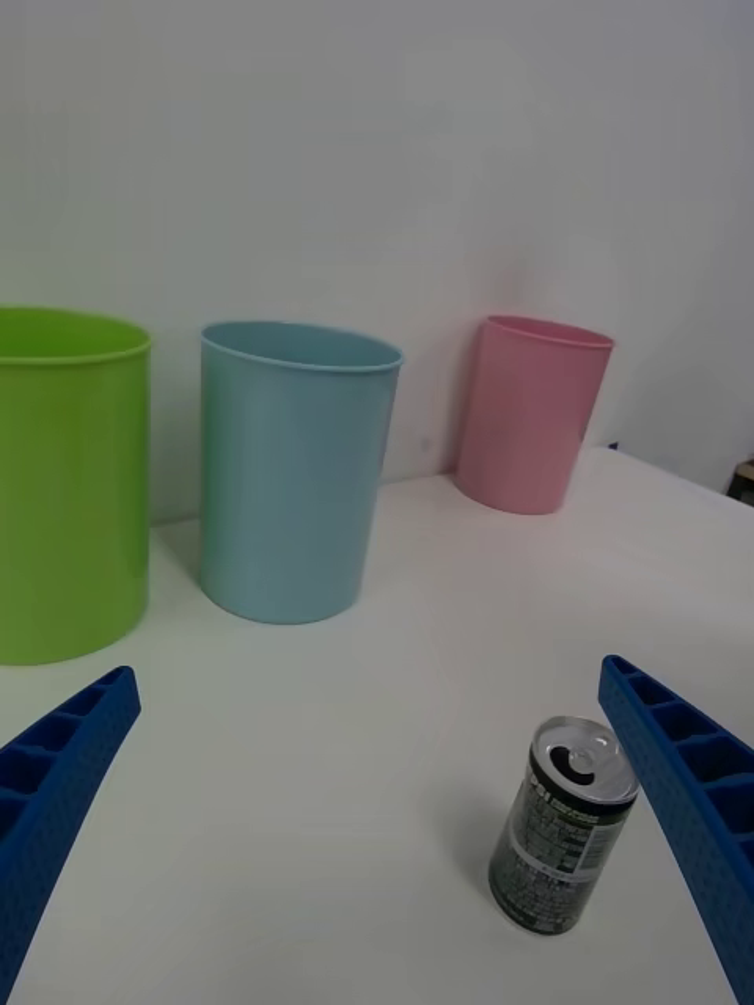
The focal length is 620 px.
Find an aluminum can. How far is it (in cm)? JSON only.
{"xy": [563, 826], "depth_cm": 28.3}
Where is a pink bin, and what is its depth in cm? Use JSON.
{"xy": [530, 412], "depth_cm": 74.0}
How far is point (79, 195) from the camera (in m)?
0.48
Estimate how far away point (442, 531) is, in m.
0.72
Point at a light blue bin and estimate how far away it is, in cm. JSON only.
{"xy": [291, 467], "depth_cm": 45.7}
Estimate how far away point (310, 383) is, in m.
0.43
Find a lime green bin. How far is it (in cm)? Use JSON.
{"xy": [60, 479], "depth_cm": 38.8}
